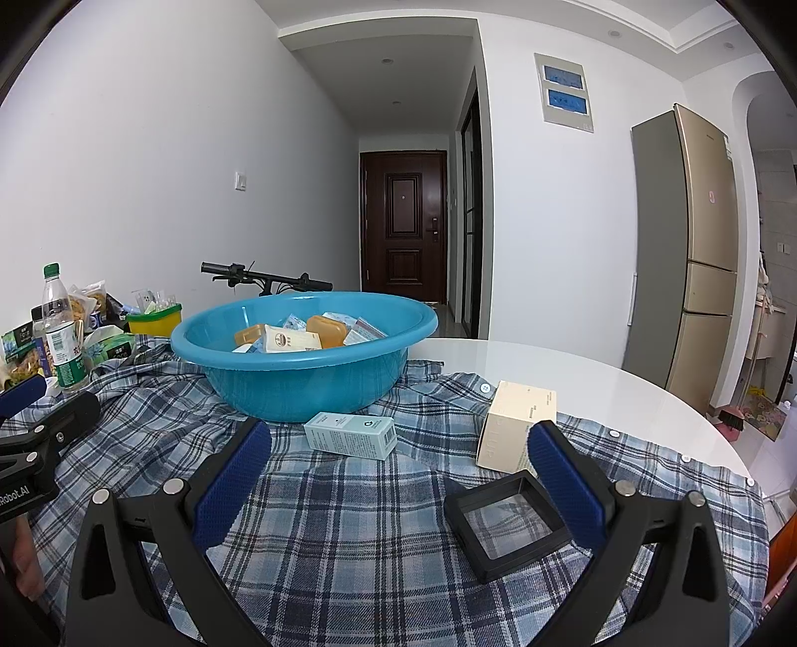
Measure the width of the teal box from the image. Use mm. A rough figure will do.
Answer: Close to 37 mm.
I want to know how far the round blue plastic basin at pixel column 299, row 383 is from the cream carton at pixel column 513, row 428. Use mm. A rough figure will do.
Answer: I'd say 184 mm.
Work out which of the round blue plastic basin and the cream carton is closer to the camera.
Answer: That's the cream carton.
